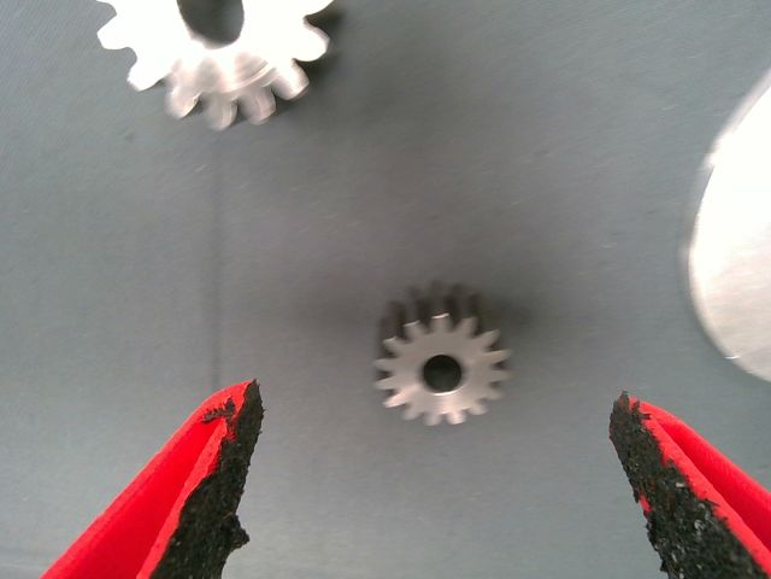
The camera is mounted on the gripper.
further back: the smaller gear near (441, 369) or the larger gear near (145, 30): The smaller gear.
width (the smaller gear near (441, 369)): 0.037 metres.
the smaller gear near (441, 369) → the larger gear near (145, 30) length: 0.121 metres.
